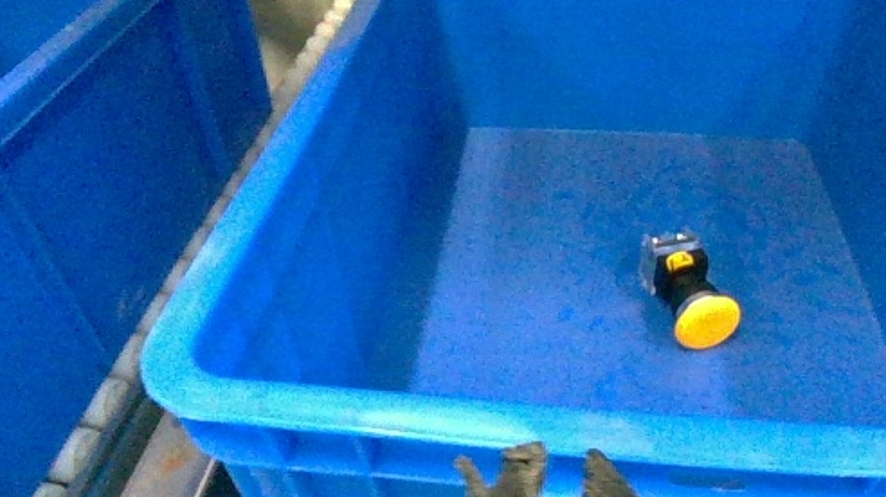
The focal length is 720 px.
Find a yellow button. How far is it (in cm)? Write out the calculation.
Position in the image: (708, 321)
Opposite edges: (676, 322), (739, 322)
Apparent size = 739 - 676 = 63 px
True size ≈ 3.9 cm
Depth = focal length * true size / apparent size = 720 * 3.9 / 63 = 44.6 cm
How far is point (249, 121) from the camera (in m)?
0.61
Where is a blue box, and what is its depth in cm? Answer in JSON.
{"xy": [413, 294], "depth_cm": 48.6}
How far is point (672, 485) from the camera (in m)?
0.20
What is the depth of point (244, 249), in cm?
25.1
